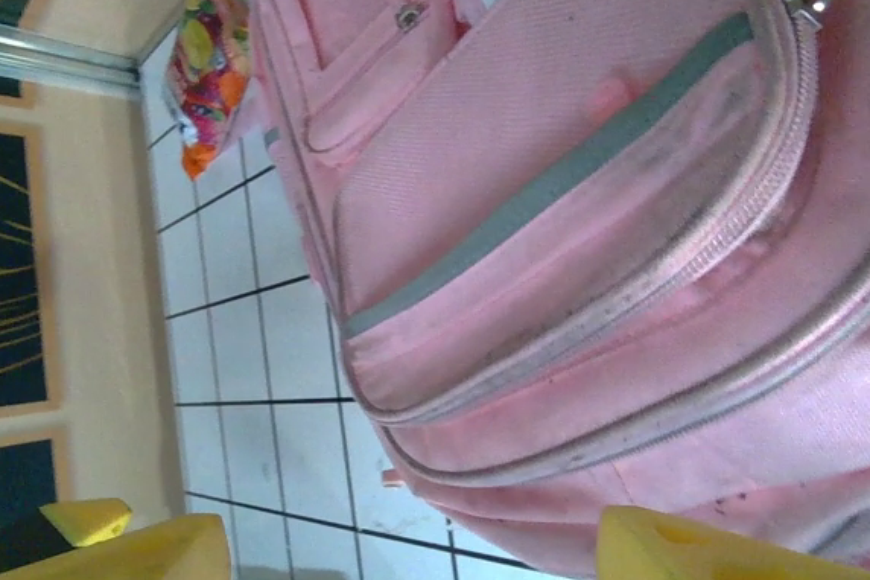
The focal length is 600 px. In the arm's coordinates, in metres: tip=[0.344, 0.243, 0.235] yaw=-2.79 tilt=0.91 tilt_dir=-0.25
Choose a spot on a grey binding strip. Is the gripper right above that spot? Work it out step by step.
Grey binding strip: at (610, 140)
Spot straight below the gripper: (723, 426)
Gap right in the image ≈ -0.029 m
Gap up in the image ≈ 0.093 m
Image right, in the arm's axes = (cos(yaw), sin(yaw)) = (cos(-2.79), sin(-2.79)) = (-0.939, -0.344)
Image up, in the arm's axes = (-sin(yaw), cos(yaw)) = (0.344, -0.939)
Move = gap right × image right + gap up × image up = -0.029 × (-0.939, -0.344) + 0.093 × (0.344, -0.939) = (0.059, -0.077) m
New position = tip + move = (0.344, 0.243) + (0.059, -0.077) = (0.403, 0.166) m
Length of the move = √(0.059² + (-0.077)²) = 0.097 m
Lined up (within 0.02 m)? 0.097 ≥ 0.02, so no
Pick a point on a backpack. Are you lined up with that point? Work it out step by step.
Backpack: at (586, 200)
Spot straight below the gripper: (723, 426)
Gap right in the image ≈ -0.038 m
Gap up in the image ≈ 0.074 m
Image right, in the arm's axes = (cos(yaw), sin(yaw)) = (cos(-2.79), sin(-2.79)) = (-0.939, -0.344)
Image up, in the arm's axes = (-sin(yaw), cos(yaw)) = (0.344, -0.939)
Move = gap right × image right + gap up × image up = -0.038 × (-0.939, -0.344) + 0.074 × (0.344, -0.939) = (0.061, -0.056) m
New position = tip + move = (0.344, 0.243) + (0.061, -0.056) = (0.405, 0.187) m
Length of the move = √(0.061² + (-0.056)²) = 0.083 m
Lined up (within 0.02 m)? 0.083 ≥ 0.02, so no
